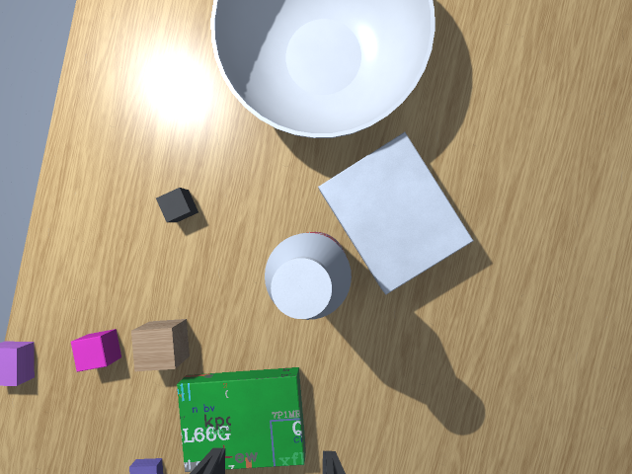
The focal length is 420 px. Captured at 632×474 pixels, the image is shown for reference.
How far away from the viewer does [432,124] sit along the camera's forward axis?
36.8 cm

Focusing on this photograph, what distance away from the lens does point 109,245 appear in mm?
382

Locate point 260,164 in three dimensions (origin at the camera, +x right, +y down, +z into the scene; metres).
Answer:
(-0.050, -0.065, 0.375)

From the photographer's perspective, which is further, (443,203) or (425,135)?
(425,135)

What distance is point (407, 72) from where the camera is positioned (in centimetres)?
33.3

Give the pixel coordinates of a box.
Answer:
(395, 213)

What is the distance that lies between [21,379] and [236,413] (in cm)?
19.7

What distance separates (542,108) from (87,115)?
0.408m

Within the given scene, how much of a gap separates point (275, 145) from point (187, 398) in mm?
234

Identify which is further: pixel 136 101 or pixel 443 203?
pixel 136 101

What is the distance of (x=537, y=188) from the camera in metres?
0.365

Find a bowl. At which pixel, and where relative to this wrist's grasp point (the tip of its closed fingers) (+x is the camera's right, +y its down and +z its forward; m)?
[322, 59], offset (0.017, -0.220, 0.252)

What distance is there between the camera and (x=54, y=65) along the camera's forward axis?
1315 millimetres

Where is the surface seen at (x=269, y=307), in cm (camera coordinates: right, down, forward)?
(-4.3, 6.4, 37.7)

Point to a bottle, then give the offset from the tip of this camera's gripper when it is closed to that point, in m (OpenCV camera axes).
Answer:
(308, 276), offset (0.008, -0.044, 0.088)

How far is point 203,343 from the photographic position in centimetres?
38.0

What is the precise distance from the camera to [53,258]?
384mm

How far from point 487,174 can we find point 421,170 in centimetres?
7.5

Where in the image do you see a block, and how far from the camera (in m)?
(160, 345), 0.346 m

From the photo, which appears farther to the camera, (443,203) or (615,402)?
(615,402)

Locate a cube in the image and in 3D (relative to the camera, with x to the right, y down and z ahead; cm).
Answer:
[177, 204], at (-11.9, -2.7, 35.6)

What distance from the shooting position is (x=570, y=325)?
0.366 metres
